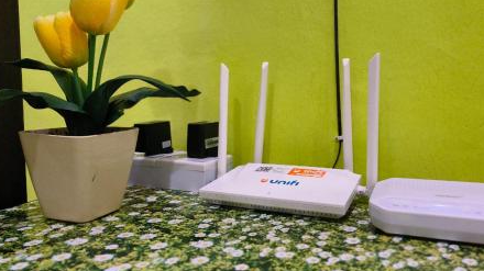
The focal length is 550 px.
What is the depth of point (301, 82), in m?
0.848
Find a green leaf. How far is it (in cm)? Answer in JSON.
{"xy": [113, 86], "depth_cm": 67.6}
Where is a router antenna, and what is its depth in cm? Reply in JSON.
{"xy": [373, 123], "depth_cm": 70.2}
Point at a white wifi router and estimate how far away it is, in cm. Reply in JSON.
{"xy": [284, 177], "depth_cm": 73.4}
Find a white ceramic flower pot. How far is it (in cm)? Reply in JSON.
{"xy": [78, 171], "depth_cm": 64.4}
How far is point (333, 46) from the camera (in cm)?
82.6
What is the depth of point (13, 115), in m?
0.770
